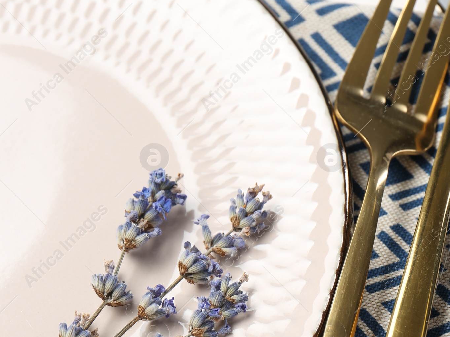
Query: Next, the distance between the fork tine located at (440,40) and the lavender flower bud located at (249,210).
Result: It comes to 0.076 metres.
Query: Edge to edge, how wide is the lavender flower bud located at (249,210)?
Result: Probably around 0.009 metres.
